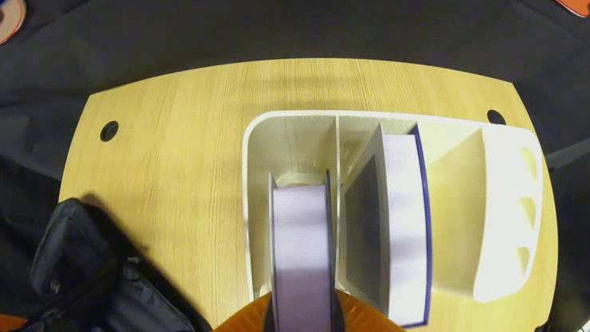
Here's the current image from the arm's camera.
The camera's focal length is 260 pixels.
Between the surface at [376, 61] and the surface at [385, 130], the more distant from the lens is the surface at [376, 61].
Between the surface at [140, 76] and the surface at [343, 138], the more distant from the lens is the surface at [140, 76].
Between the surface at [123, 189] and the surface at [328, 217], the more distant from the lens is the surface at [123, 189].
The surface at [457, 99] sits 446mm from the camera.
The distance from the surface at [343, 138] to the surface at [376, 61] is 322mm.
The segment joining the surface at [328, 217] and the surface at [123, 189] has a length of 442mm.
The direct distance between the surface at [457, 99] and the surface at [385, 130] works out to 336mm.
